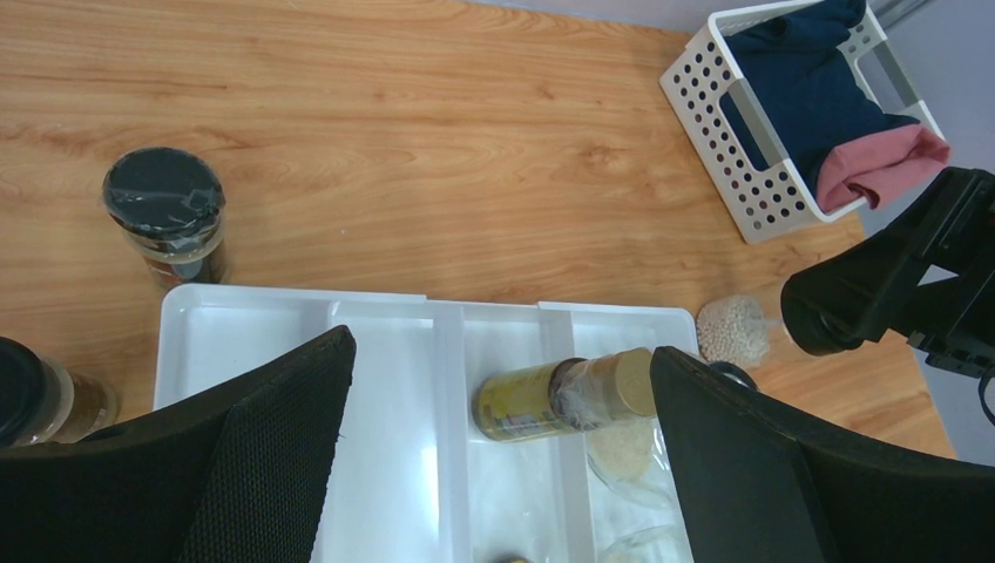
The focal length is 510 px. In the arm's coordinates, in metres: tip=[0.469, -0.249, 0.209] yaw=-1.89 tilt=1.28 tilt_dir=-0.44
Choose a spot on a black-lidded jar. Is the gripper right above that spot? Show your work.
Black-lidded jar: at (163, 196)
Where the gripper would land: (383, 419)
Offset right in the image ≈ -0.116 m
Offset up in the image ≈ 0.067 m
Image right, in the arm's axes = (cos(yaw), sin(yaw)) = (cos(-1.89), sin(-1.89)) = (-0.314, -0.949)
Image up, in the arm's axes = (-sin(yaw), cos(yaw)) = (0.949, -0.314)
Move = offset right · image right + offset up · image up = -0.116 · (-0.314, -0.949) + 0.067 · (0.949, -0.314) = (0.100, 0.089) m
New position = tip + move = (0.469, -0.249) + (0.100, 0.089) = (0.569, -0.160) m
Distance to move = √(0.100² + 0.089²) = 0.134 m
Lined up (within 0.02 m)? 0.134 ≥ 0.02, so no
